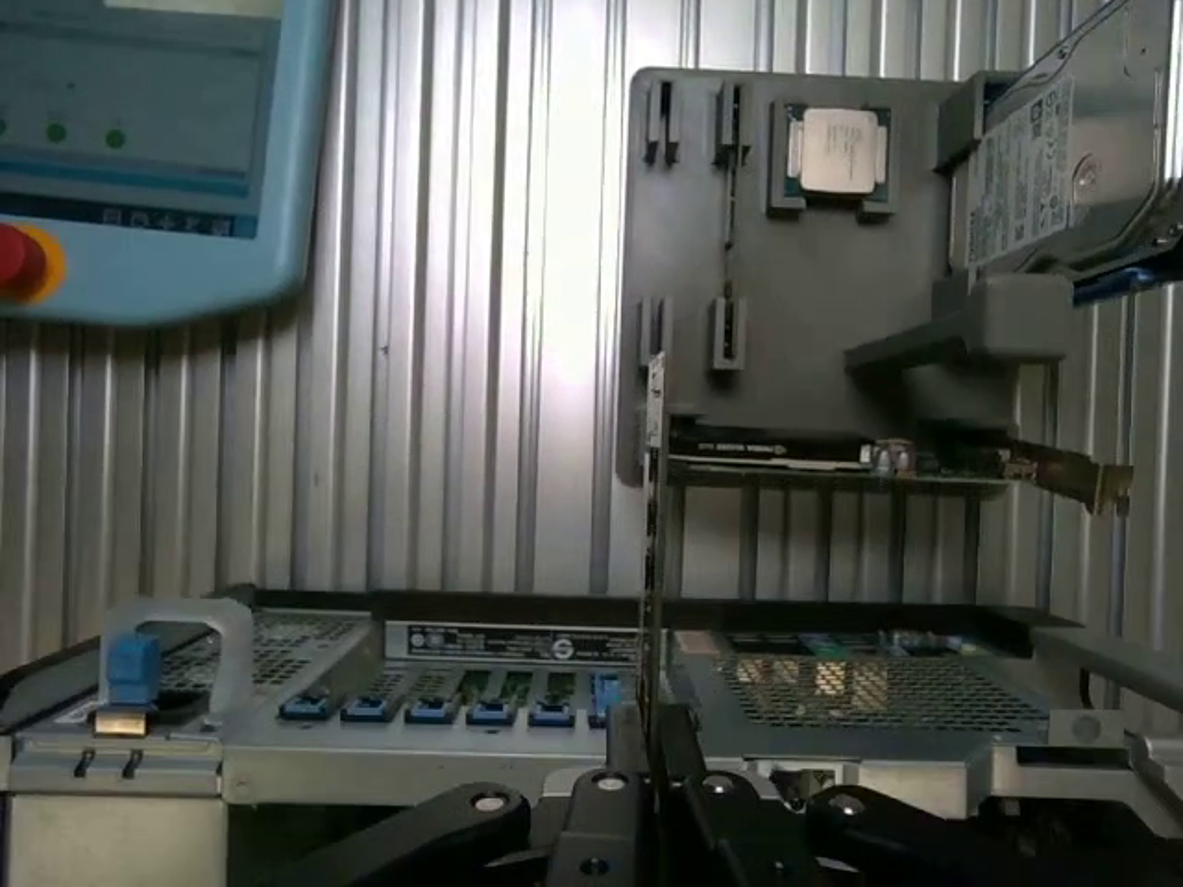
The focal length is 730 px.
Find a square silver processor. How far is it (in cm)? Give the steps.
Pixel: (836, 143)
Edges: (789, 148), (885, 154)
Size in the image = √((885 − 789)² + (154 − 148)²) = 96 px
Physical size ≈ 4.9 cm
Distance = focal length × physical size / size in the image = 730 × 4.9 / 96 = 37.3 cm
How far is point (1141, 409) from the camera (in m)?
0.391
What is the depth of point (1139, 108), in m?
0.246
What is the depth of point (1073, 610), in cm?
39.0
